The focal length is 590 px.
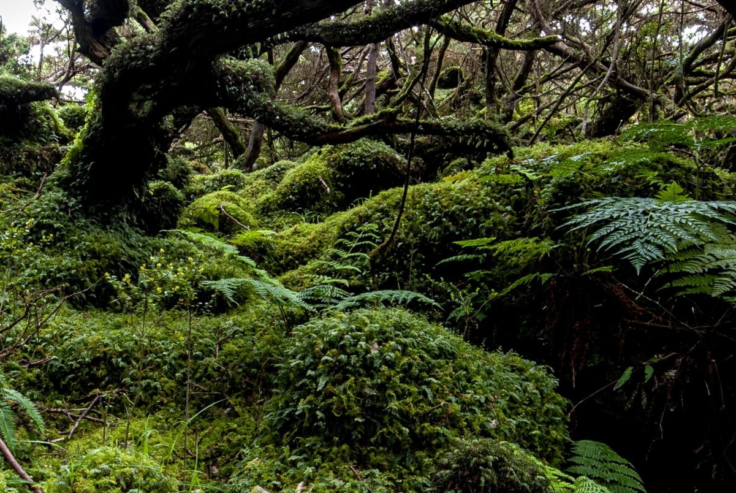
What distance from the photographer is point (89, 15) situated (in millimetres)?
8611

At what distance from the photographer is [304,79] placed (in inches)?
515

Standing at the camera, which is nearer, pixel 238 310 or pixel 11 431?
pixel 11 431

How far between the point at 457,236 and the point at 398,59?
5144 millimetres

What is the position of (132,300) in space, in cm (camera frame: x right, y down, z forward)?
(-219, 50, 507)

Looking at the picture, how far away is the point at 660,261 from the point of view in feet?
13.1

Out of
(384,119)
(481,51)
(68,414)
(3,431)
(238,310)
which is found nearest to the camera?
(3,431)

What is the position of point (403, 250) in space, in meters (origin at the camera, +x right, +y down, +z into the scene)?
(0.24, 0.06, 5.14)

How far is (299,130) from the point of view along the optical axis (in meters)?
6.02

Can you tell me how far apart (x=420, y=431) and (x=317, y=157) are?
17.8 feet

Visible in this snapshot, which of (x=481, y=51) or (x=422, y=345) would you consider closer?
(x=422, y=345)

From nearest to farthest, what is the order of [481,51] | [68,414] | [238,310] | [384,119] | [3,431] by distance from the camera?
[3,431] < [68,414] < [238,310] < [384,119] < [481,51]

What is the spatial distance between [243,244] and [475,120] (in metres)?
2.89

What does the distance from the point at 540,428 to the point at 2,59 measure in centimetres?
1143

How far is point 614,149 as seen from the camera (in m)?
4.64

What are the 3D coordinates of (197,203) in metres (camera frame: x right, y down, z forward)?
(-2.31, -0.56, 7.54)

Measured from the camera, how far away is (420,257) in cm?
505

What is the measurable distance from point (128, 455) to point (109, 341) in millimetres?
1772

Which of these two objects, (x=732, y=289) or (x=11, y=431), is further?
(x=732, y=289)

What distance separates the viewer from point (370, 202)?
5.92 metres

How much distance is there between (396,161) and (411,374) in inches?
183

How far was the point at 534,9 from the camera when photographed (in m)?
8.00

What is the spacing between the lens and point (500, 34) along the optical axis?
794cm
